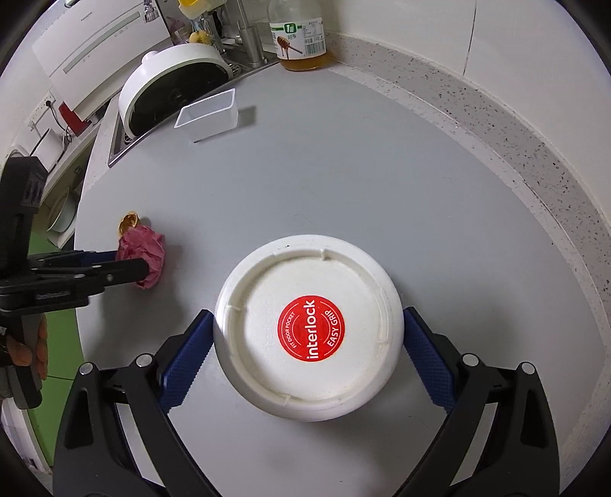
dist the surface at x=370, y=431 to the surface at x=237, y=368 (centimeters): 10
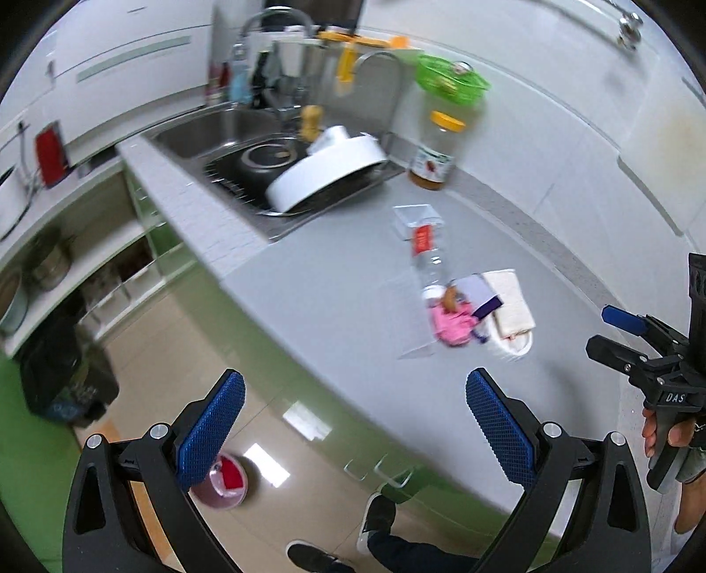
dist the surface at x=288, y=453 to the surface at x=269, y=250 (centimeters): 85
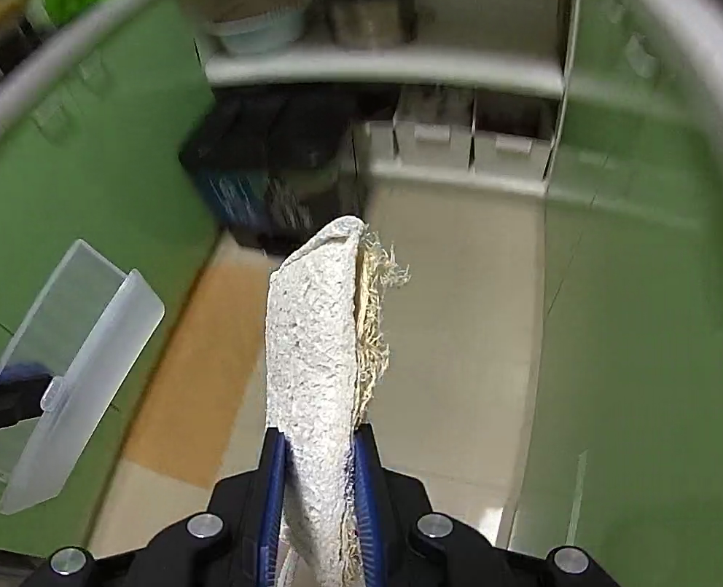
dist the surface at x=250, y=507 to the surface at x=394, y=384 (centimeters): 93
